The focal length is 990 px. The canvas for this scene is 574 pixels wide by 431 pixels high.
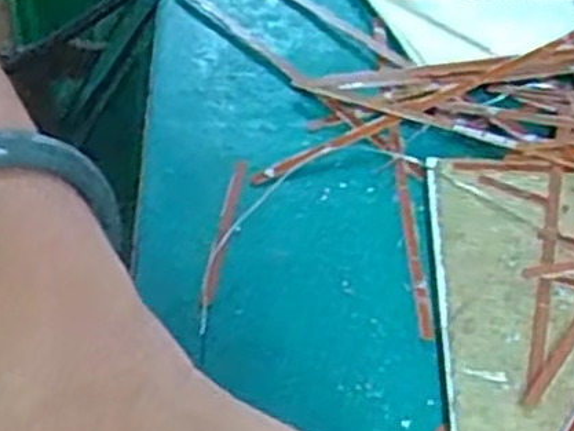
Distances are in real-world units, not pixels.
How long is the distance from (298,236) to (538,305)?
0.077 meters

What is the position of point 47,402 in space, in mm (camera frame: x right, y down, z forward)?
(-48, 38, 204)

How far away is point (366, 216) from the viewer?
0.315 metres

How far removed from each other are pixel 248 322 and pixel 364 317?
3.4 cm

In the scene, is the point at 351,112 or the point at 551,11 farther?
the point at 551,11

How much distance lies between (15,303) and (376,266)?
0.121 metres

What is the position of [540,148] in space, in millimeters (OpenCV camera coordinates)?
(83, -22, 322)

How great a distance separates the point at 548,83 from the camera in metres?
0.352

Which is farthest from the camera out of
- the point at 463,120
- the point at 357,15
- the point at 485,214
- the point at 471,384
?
the point at 357,15

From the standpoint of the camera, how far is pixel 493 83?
35.0cm

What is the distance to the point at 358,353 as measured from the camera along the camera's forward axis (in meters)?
0.283

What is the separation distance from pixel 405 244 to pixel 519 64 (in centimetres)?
9.4

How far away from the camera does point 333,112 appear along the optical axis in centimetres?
34.9

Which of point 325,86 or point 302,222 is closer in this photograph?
point 302,222

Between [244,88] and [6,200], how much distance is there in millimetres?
147

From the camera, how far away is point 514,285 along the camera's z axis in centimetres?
28.5

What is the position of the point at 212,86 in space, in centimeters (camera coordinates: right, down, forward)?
(-2.7, -4.7, 36.1)

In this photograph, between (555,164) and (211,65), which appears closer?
(555,164)

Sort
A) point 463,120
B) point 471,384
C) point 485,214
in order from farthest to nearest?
1. point 463,120
2. point 485,214
3. point 471,384

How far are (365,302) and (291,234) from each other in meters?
0.034

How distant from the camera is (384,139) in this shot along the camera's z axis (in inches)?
13.26

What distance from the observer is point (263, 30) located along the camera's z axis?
0.385 metres

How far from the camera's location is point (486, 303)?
28.2 centimetres
